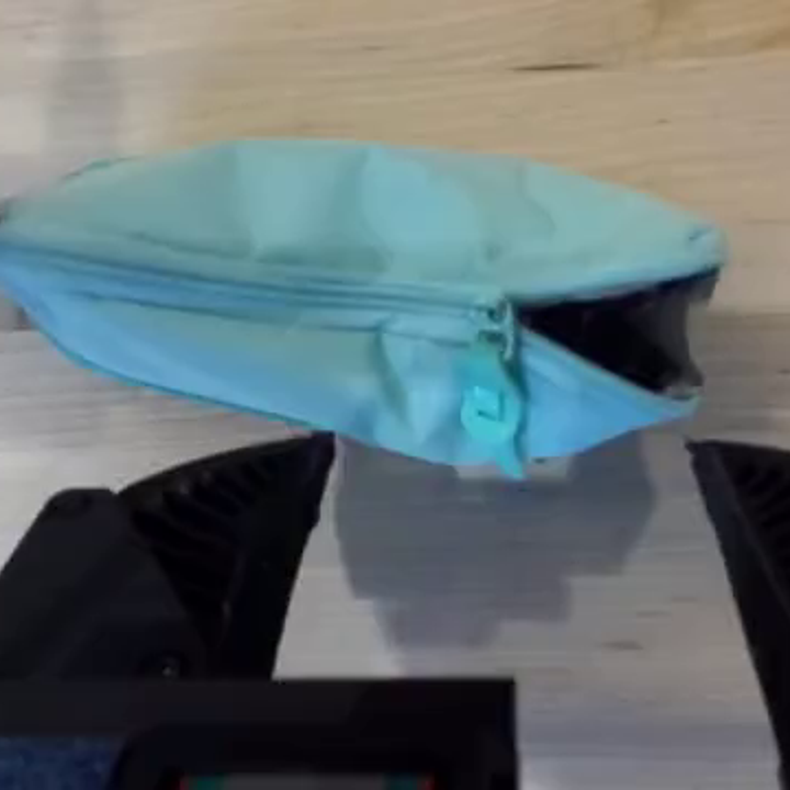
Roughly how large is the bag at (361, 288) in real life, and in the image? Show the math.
True size ≈ 19.4 cm
Endpoints: (3, 220), (684, 350)
Size in pixels = √((684 - 3)² + (350 - 220)²) = 693 px
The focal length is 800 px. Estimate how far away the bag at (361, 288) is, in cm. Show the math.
Distance = focal length × true size / size in pixels = 800 × 19.4 / 693 = 22.4 cm
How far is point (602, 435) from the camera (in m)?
0.231
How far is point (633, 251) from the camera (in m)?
0.224
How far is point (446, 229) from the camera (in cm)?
22.6
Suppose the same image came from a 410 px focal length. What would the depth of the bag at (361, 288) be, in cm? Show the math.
Distance = focal length × true size / size in pixels = 410 × 19.4 / 693 = 11.5 cm
